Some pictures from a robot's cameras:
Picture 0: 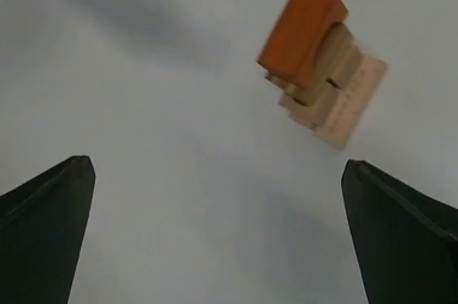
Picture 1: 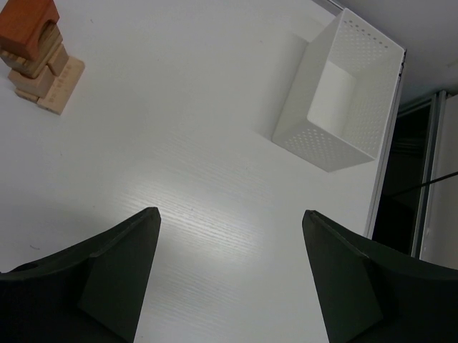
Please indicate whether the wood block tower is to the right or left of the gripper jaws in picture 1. left
